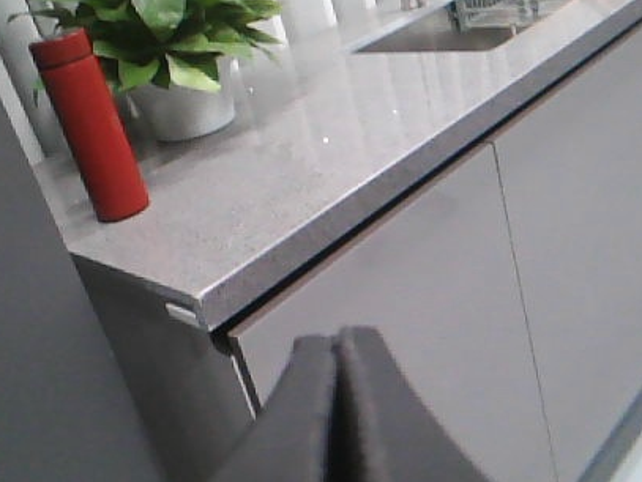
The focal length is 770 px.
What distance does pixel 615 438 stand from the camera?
4.843ft

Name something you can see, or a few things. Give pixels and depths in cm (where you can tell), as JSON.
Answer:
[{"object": "grey counter", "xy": [347, 147], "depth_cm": 98.7}, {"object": "red bottle", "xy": [89, 123], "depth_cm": 89.4}, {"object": "sink", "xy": [492, 5]}, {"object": "potted plant", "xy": [161, 14], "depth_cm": 98.3}]

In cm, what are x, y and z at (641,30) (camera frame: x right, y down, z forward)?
(55.9, -36.7, 131.4)

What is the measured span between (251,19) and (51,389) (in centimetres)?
65.1

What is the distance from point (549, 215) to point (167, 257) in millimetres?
629

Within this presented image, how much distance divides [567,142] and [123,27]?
682mm

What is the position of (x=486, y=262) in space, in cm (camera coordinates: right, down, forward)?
(23.2, 2.9, 108.3)

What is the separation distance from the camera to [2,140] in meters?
0.61

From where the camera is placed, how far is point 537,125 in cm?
111.9

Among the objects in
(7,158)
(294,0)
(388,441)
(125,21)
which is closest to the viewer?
(388,441)

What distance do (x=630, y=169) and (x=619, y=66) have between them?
195mm

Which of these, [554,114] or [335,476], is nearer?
[335,476]

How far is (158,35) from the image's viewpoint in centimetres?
99.4

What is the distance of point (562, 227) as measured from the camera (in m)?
1.22

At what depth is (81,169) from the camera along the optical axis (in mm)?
928

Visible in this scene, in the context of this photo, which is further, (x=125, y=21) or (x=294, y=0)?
(x=294, y=0)

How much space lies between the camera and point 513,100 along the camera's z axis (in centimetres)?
105.6

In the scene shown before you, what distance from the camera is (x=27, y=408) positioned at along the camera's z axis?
0.66m
